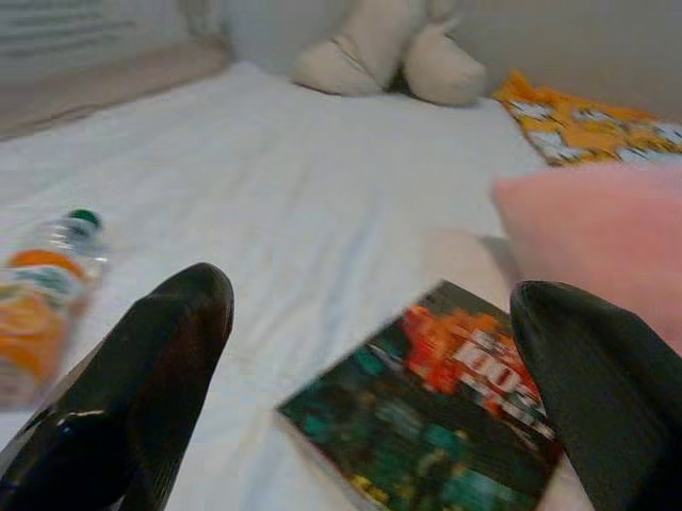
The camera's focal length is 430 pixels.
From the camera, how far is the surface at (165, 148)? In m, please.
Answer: 0.599 metres.
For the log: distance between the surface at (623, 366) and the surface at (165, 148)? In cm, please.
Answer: 62.9 centimetres.
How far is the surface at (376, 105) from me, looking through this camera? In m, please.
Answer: 0.913 metres.
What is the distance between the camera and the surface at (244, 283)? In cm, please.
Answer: 37.2 centimetres.
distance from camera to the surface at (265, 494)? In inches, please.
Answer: 9.1 inches.
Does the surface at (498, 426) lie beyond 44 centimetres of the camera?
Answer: No.
